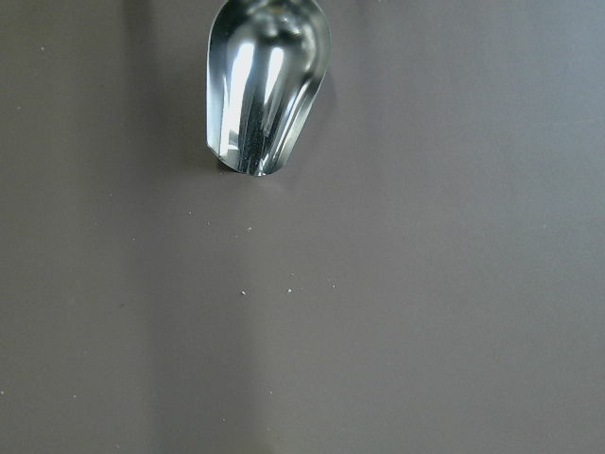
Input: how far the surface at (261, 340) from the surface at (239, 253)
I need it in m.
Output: 0.077m
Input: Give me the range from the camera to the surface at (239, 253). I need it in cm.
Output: 37.9cm
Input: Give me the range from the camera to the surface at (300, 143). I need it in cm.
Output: 38.0cm
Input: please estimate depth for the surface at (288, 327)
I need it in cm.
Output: 37.5cm
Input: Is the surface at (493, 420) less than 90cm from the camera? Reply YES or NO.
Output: YES
